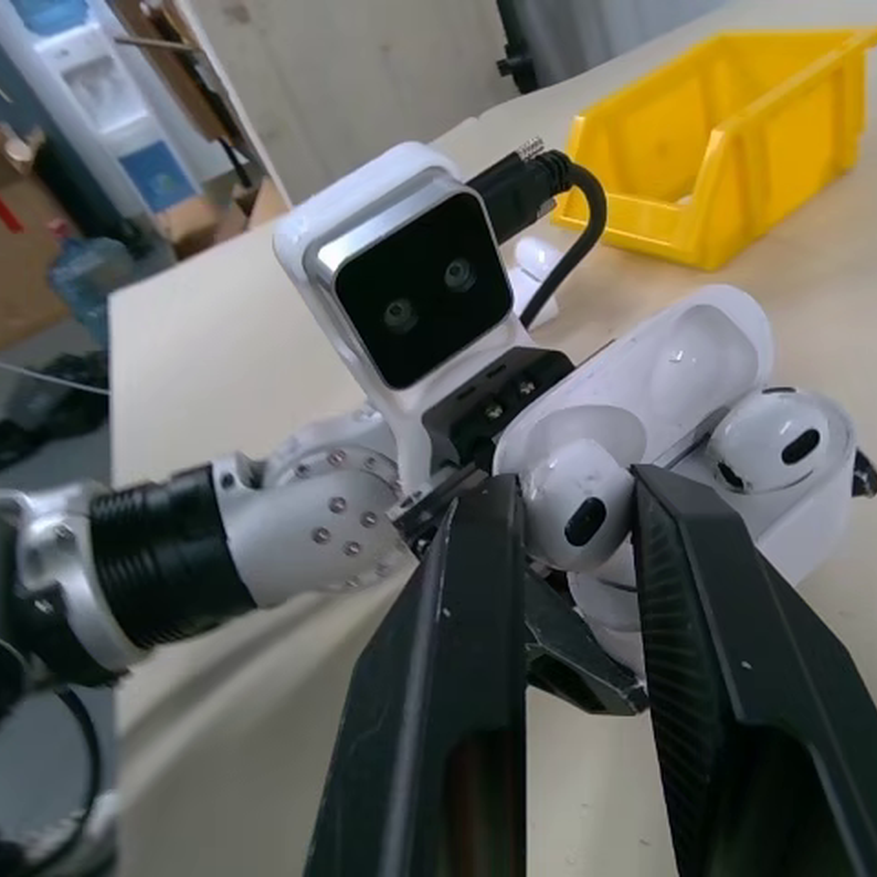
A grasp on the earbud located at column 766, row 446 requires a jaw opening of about 1.9 centimetres.
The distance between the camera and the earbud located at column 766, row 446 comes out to 11.6 centimetres.
